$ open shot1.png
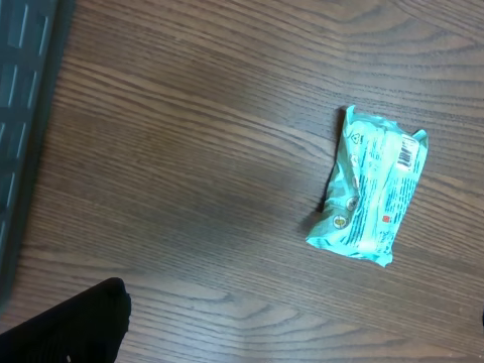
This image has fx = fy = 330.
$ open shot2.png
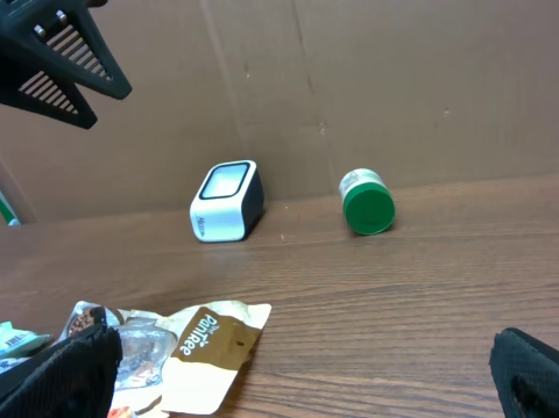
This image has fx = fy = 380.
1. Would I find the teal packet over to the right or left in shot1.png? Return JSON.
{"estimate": "right"}
